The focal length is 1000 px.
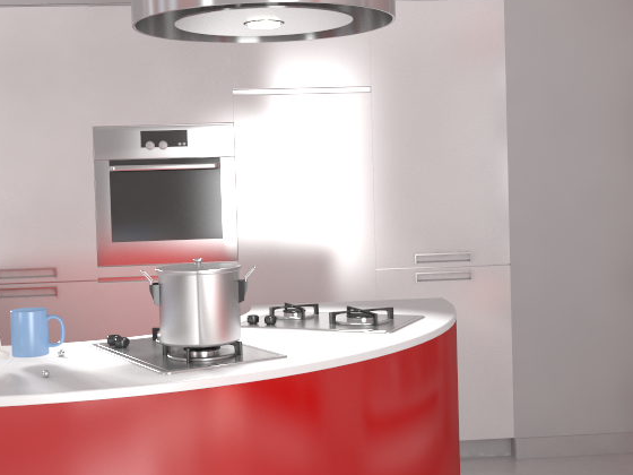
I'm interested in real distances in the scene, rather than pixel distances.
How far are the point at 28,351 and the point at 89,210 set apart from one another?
2113 mm

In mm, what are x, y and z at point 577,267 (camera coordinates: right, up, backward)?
(1154, -132, -4505)

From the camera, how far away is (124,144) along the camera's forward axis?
4.23 m

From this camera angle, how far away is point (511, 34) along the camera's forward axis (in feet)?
14.5

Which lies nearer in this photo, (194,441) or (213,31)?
(194,441)

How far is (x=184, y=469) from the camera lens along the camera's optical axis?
78.2 inches

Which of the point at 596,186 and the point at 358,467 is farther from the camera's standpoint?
the point at 596,186

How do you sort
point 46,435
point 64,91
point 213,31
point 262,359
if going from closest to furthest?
point 46,435, point 262,359, point 213,31, point 64,91

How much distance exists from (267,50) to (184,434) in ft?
8.49

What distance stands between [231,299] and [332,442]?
382mm

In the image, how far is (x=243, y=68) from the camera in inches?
168

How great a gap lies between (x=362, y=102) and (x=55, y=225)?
55.7 inches

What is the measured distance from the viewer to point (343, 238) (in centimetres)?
437

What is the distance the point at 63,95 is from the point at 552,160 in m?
2.14

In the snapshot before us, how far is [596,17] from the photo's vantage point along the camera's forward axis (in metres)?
4.45

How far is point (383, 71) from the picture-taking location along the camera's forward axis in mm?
4345

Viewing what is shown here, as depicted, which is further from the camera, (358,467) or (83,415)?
(358,467)

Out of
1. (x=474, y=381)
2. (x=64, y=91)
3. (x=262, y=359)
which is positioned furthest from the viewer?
(x=474, y=381)

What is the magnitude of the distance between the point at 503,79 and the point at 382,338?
229 cm

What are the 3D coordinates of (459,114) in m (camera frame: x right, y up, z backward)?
(0.62, 0.54, -4.40)

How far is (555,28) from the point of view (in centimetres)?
443

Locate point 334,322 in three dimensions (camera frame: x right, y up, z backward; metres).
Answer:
(0.05, -0.22, -2.65)

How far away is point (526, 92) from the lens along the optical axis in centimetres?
443
